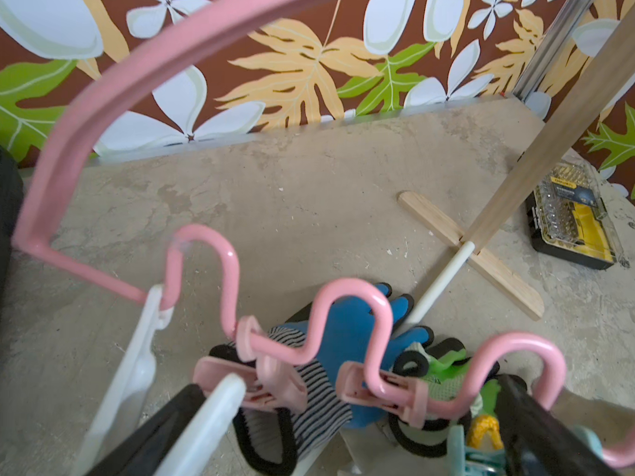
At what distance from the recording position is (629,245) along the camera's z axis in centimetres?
43.7

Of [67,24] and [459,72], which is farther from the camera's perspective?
[459,72]

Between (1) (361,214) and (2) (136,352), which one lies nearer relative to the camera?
(2) (136,352)

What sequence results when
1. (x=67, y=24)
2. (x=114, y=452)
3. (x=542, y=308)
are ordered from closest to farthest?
(x=114, y=452), (x=67, y=24), (x=542, y=308)

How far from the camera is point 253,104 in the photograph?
47.5 centimetres

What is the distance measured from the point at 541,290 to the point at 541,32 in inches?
20.90

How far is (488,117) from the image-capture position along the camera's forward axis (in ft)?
1.90

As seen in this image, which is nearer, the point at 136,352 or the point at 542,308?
the point at 136,352

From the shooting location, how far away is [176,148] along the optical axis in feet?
1.53

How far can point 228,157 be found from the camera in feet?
1.46

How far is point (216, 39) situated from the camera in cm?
6.4

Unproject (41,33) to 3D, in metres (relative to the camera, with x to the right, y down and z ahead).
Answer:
(-0.268, -0.189, 0.334)

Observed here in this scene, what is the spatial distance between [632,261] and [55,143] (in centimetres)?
64.3

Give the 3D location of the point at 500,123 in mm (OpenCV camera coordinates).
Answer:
(368, -217, 577)

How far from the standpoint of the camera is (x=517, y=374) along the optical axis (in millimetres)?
319

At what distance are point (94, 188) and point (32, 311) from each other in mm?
141

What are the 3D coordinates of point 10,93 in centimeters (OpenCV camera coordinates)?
(-31.9, -14.4, 36.4)

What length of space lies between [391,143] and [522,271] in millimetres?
268

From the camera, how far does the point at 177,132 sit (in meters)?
0.47

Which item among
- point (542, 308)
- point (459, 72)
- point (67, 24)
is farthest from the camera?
point (459, 72)

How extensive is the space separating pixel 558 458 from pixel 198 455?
0.265ft

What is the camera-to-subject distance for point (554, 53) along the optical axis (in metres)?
0.60

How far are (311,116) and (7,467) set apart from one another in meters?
0.49
